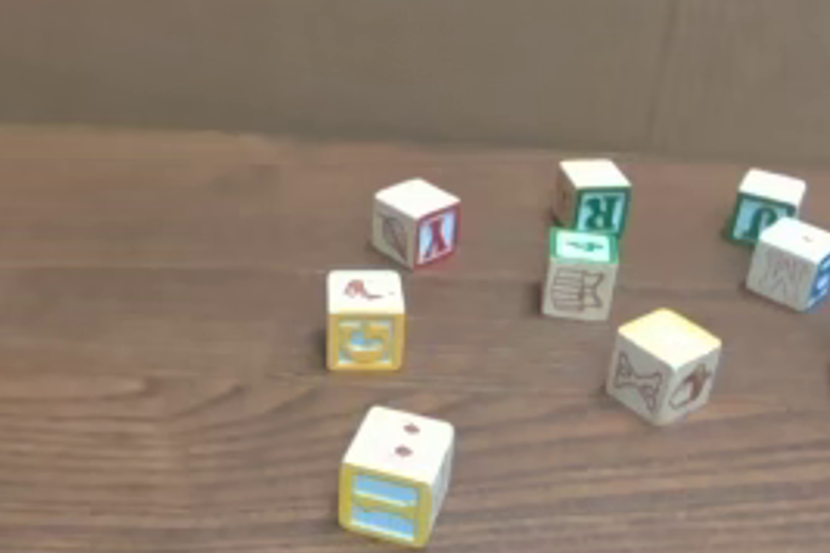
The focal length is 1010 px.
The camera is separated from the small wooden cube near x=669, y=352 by 15.1 inches.
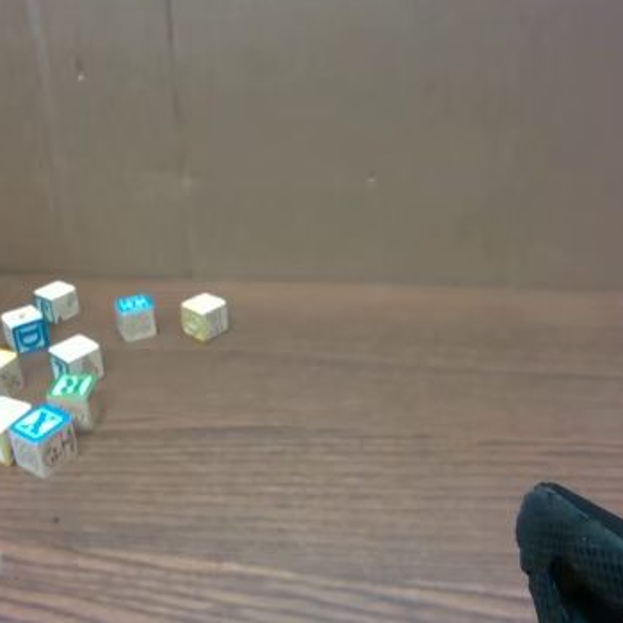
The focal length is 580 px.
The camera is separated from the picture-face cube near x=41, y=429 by 14.5 inches.
